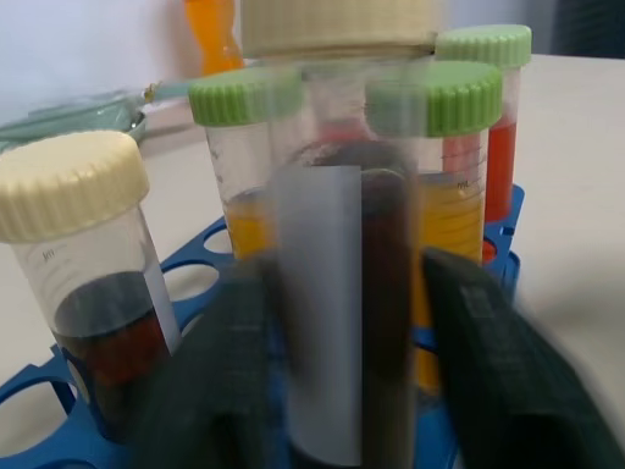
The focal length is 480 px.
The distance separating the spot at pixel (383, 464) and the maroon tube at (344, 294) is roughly 0.040 metres.
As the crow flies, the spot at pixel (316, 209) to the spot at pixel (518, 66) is 0.142 metres.
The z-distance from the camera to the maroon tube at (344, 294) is 0.087 metres.
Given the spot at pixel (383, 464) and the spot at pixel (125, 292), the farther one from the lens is the spot at pixel (125, 292).
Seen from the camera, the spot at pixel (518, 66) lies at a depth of 0.185 metres.
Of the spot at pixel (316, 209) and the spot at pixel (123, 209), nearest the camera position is the spot at pixel (316, 209).
